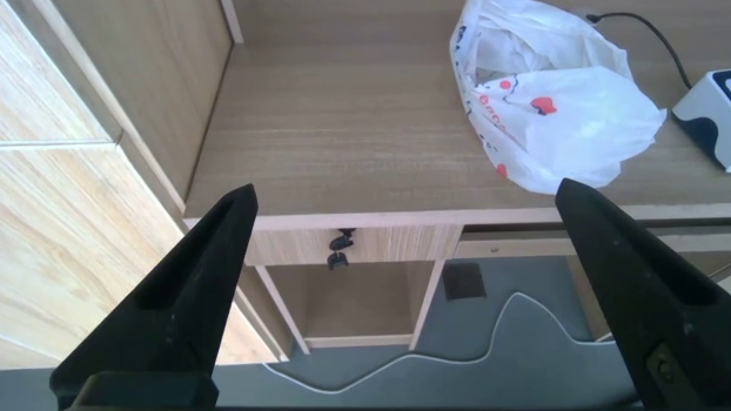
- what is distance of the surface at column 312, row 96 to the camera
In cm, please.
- The surface at column 312, row 96 is at a depth of 53.1cm.
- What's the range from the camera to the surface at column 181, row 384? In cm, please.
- The surface at column 181, row 384 is at a depth of 6.6cm.
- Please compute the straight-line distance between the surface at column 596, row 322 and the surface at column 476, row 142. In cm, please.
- The real-world distance between the surface at column 596, row 322 and the surface at column 476, row 142 is approximately 82.5cm.
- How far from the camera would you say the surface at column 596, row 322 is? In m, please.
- From the lens, the surface at column 596, row 322 is about 1.026m away.
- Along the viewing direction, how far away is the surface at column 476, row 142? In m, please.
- Seen from the camera, the surface at column 476, row 142 lies at a depth of 0.485m.
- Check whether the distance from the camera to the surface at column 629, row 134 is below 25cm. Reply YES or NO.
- NO
